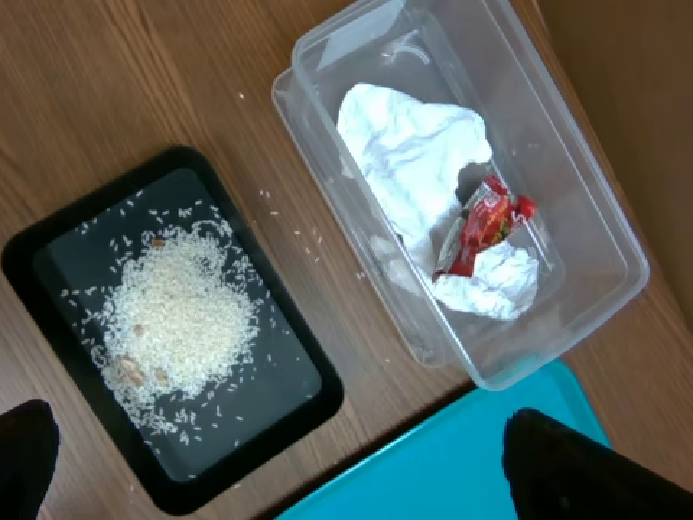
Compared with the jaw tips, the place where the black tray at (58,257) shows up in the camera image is higher.
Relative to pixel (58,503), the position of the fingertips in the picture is higher.
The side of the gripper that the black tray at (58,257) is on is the left.
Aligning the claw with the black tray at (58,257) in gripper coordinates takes 7.8 inches left and 4.1 inches down.
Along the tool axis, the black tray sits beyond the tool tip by 11.7 inches.
